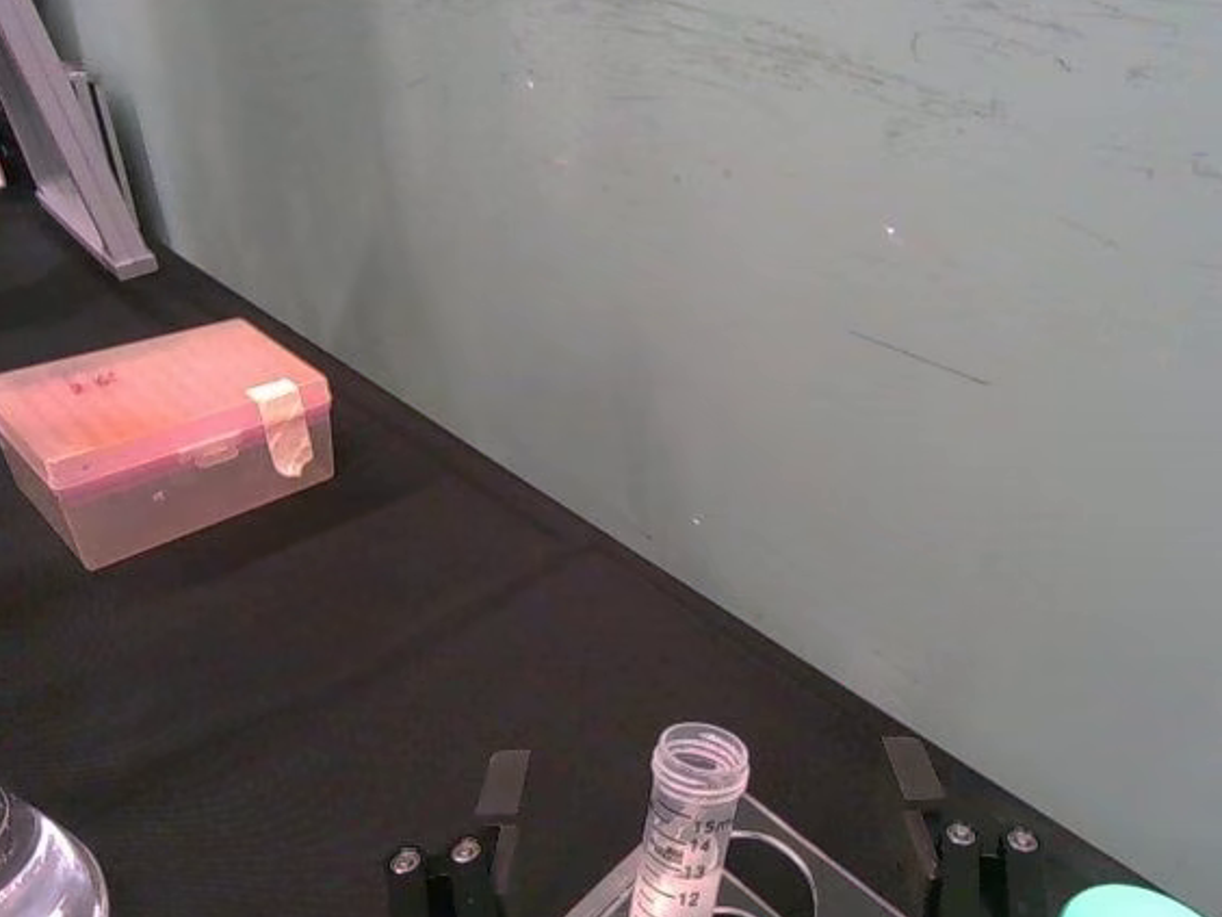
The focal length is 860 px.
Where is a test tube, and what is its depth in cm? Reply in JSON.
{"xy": [687, 831], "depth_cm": 15.9}
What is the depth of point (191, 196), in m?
1.339
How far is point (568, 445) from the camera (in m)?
0.960
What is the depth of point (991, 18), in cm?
52.7
